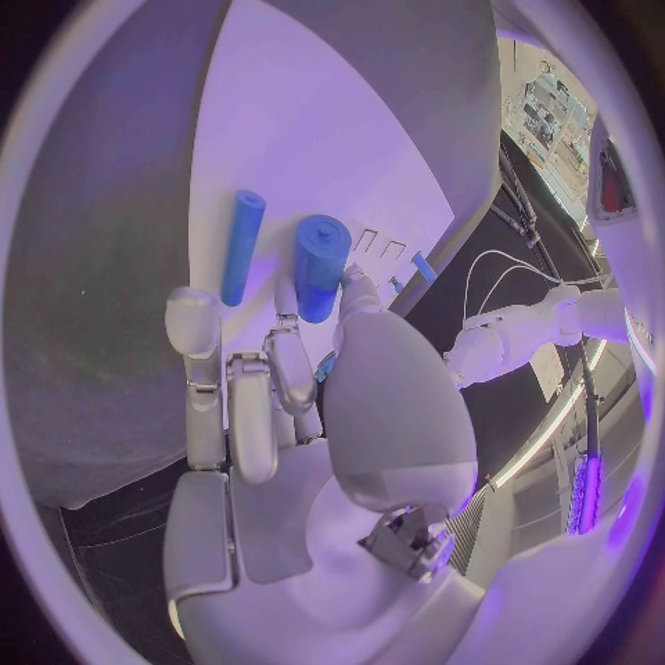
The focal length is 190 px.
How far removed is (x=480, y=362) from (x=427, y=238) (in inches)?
7.83

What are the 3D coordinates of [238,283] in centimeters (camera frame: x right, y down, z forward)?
(-4.5, -2.0, 9.0)

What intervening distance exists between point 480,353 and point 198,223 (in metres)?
0.40

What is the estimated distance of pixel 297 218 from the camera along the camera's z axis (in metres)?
0.10

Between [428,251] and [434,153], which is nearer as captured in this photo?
[434,153]

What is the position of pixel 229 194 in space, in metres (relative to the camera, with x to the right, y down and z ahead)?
(-0.043, -0.049, 0.070)

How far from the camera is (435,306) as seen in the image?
0.74 m

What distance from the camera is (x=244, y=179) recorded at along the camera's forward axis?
69 millimetres

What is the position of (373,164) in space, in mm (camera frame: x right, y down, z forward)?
(32, -90, 105)

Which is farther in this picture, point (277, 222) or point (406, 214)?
point (406, 214)

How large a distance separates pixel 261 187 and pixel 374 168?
0.260 feet

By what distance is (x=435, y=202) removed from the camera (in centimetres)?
19.5

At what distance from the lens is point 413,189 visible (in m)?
0.15

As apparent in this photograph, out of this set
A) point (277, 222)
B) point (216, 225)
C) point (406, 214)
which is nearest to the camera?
point (216, 225)

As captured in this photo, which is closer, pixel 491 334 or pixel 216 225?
pixel 216 225

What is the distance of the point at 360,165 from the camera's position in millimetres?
101

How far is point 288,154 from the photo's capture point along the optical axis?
0.239ft

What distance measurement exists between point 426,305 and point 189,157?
874 mm

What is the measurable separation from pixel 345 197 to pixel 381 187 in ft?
0.12

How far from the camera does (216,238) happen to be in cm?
8.0

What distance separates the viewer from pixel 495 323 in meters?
0.27

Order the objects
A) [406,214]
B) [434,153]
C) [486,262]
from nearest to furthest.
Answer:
[434,153], [406,214], [486,262]

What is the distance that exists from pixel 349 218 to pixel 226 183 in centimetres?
9.1
